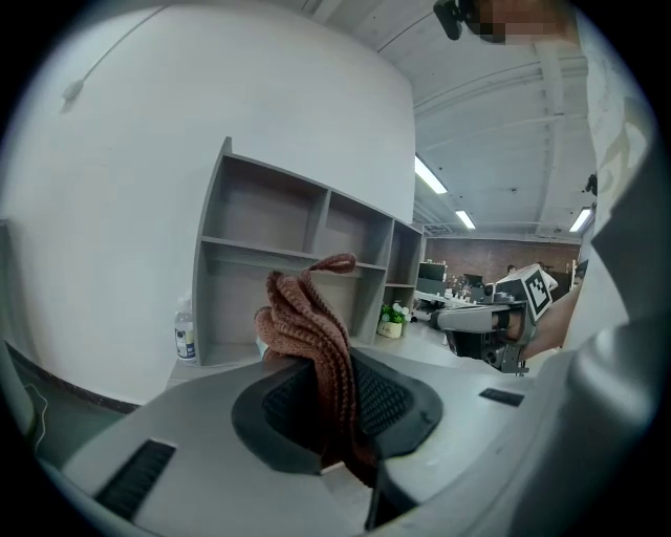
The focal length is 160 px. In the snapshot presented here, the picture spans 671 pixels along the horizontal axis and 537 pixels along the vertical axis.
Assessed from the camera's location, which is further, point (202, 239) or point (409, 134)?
point (409, 134)

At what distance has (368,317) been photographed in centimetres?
67.7

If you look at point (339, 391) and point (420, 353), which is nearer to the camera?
point (339, 391)

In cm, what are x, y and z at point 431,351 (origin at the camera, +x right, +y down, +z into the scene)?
(45.9, 40.3, 63.9)

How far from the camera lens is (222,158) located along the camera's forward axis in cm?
29.9

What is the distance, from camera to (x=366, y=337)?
67.2 cm

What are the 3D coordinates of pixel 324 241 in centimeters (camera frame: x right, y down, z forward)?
(-4.4, -10.5, 62.2)

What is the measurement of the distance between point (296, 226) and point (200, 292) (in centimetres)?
36.9

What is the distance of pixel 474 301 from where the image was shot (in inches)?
77.07

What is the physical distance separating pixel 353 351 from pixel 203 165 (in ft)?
2.049

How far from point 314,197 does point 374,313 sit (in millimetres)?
520

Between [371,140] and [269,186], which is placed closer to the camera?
[269,186]

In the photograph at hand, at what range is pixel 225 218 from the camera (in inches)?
16.62

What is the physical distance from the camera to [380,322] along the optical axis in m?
0.779

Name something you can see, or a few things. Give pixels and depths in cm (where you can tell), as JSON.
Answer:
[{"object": "shelf", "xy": [301, 264]}, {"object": "cloth", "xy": [312, 341], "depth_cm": 8.6}]

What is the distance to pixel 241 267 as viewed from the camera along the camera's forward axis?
0.464 m

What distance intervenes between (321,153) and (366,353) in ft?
2.343

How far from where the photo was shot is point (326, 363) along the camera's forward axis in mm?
85
